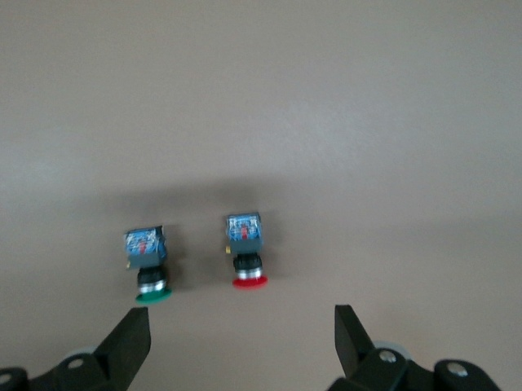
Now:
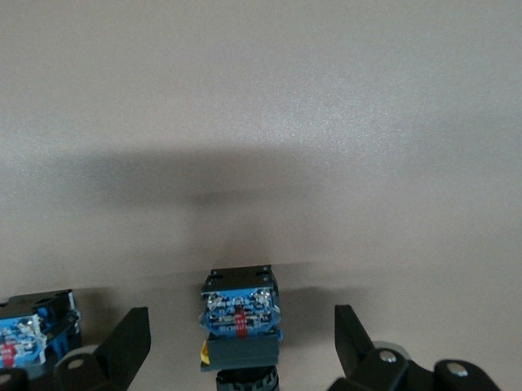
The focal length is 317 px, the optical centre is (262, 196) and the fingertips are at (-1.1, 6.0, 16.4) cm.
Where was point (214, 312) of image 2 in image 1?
[232, 228]
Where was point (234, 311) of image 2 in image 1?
[241, 227]
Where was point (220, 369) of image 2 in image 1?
[235, 253]
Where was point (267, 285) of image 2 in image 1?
[255, 216]
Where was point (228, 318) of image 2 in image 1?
[238, 230]
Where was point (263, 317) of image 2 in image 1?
[254, 229]
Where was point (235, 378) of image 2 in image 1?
[241, 259]
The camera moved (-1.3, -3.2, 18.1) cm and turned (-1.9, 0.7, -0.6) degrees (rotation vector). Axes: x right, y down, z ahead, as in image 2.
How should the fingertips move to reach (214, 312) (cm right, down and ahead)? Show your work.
In image 1: (232, 228)
Lens distortion: small
Without the rotation = (232, 228) rotated by (1.9, -0.7, 0.6) degrees = (228, 217)
Shift in y = 217 − 312 = -95 px
Pixels from centre = 217 − 196 = 21 px
Depth = (focal length × move down − pixels from centre × move ahead) / shift = (317 × (-3.2) − 21 × 18.1) / (-95) = (-1014.4 − 380.1) / (-95) = -1394.5 / (-95) = 14.7 cm
Right of the camera = (x − centre x) × depth / focal length = (214 − 262) × 14.7 / 317 = -2.2 cm
Down from the camera = (y − centre y) × depth / focal length = (312 − 196) × 14.7 / 317 = 5.4 cm
Offset = (right, down, depth) − fingertips = (-2.2, 5.4, 14.7) − (-1.1, 6.0, 16.4) = (-1.1, -0.6, -1.7) cm
Is that point where the fingertips would close? yes
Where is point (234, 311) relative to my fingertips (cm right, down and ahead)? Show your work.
In image 1: (241, 227)
Lens distortion: small
Without the rotation = (241, 227) rotated by (1.9, -0.7, 0.6) degrees = (237, 216)
Shift in y = 216 − 311 = -95 px
Pixels from centre = 216 − 196 = 20 px
Depth = (focal length × move down − pixels from centre × move ahead) / shift = (317 × (-3.2) − 20 × 18.1) / (-95) = (-1014.4 − 362) / (-95) = -1376.4 / (-95) = 14.5 cm
Right of the camera = (x − centre x) × depth / focal length = (234 − 262) × 14.5 / 317 = -1.3 cm
Down from the camera = (y − centre y) × depth / focal length = (311 − 196) × 14.5 / 317 = 5.3 cm
Offset = (right, down, depth) − fingertips = (-1.3, 5.3, 14.5) − (-1.1, 6.0, 16.4) = (-0.2, -0.7, -1.9) cm
Is that point where the fingertips would close? yes
